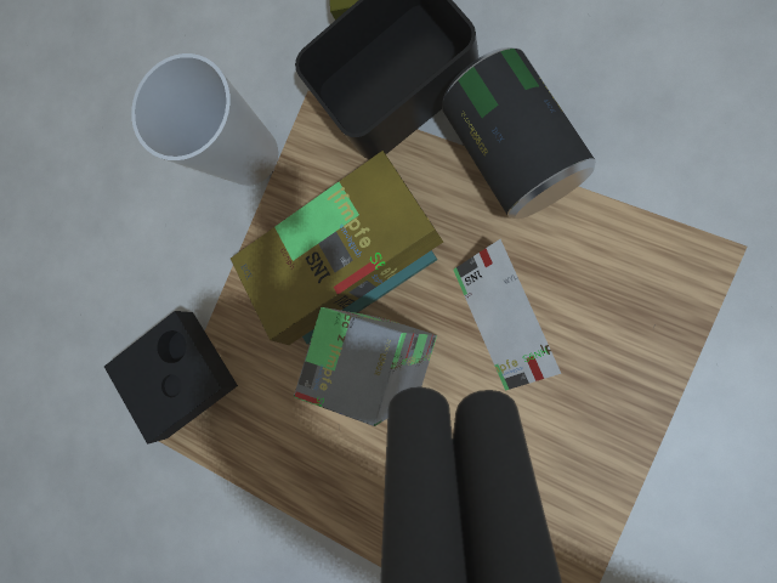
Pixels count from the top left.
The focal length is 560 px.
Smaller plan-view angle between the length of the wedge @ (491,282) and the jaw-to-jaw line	65 deg
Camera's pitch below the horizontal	76 deg
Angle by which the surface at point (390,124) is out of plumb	1 deg
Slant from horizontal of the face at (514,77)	23 deg
